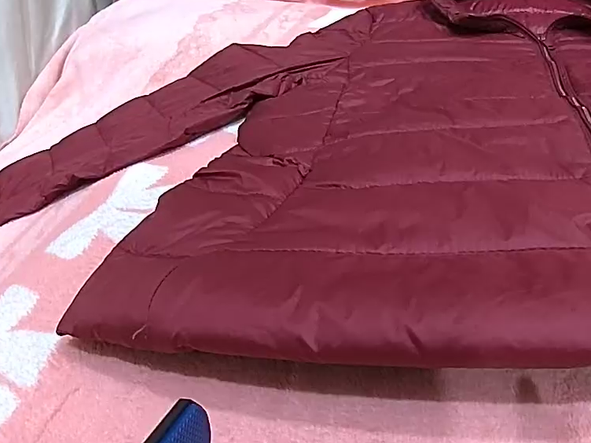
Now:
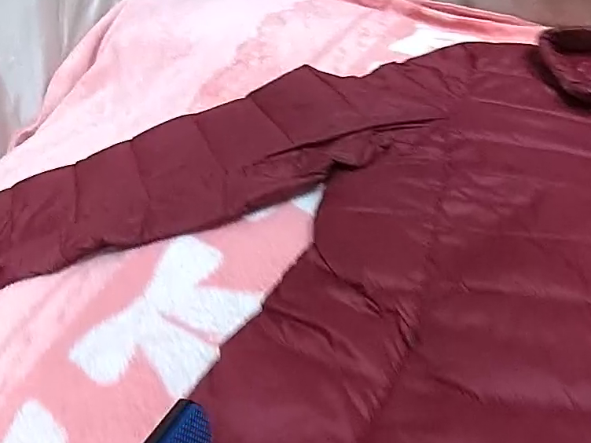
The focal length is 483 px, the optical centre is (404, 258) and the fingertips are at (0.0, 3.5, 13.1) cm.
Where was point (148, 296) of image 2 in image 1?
[109, 202]
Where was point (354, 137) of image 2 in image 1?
[271, 78]
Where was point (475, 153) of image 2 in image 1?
[371, 72]
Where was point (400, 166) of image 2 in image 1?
[307, 88]
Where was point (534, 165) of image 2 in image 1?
[421, 70]
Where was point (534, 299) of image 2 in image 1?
[418, 150]
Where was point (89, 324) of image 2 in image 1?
[62, 230]
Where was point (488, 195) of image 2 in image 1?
[379, 91]
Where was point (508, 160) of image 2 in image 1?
[399, 71]
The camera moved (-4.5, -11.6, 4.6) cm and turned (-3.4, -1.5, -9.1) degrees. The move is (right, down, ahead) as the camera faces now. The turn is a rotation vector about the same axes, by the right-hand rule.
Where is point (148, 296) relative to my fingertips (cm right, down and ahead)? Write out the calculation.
Match in image 1: (109, 202)
Lens distortion: too large to triangulate
Depth: about 26.5 cm
Right of the camera: about -15.6 cm
Down from the camera: about 2.3 cm
From the fingertips = (right, down, depth) - fingertips = (-15.6, 2.3, 26.5) - (0.0, 3.5, 13.1) = (-15.6, -1.2, 13.4) cm
Between the fingers? no
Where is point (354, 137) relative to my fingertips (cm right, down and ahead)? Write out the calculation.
Match in image 1: (271, 78)
Lens distortion: too large to triangulate
Depth: about 36.5 cm
Right of the camera: about -3.9 cm
Down from the camera: about -9.3 cm
From the fingertips = (right, down, depth) - fingertips = (-3.9, -9.3, 36.5) - (0.0, 3.5, 13.1) = (-3.9, -12.8, 23.4) cm
Between the fingers? no
